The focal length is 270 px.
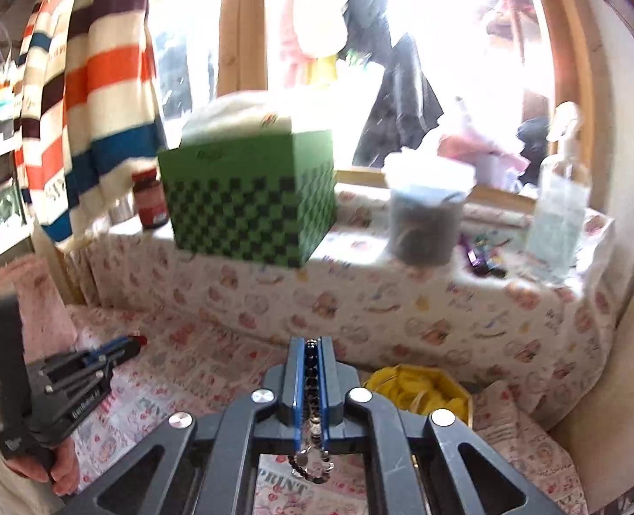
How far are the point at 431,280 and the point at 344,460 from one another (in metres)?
0.199

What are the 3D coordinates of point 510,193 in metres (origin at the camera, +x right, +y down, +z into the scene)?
(0.292, -0.101, 0.319)

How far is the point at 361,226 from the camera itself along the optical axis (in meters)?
0.356

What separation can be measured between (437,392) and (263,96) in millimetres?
371

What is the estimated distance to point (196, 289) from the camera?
1.221 feet

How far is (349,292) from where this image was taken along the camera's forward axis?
283mm

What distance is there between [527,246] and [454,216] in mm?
118

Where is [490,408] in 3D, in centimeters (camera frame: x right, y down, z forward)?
(20.4, 17.0, 22.5)

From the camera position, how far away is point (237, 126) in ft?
0.791

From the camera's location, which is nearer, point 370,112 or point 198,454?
point 198,454

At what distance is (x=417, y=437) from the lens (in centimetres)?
5.9

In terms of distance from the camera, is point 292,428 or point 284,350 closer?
point 292,428

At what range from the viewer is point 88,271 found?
0.478 meters

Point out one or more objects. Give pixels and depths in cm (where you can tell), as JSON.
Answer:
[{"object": "black beaded bracelet", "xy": [312, 386]}, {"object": "box", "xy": [421, 390], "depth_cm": 24.1}]

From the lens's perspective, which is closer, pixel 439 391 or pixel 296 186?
pixel 296 186

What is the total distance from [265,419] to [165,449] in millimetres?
32

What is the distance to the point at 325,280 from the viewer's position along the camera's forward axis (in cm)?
28.7

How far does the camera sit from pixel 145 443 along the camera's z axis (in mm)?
48
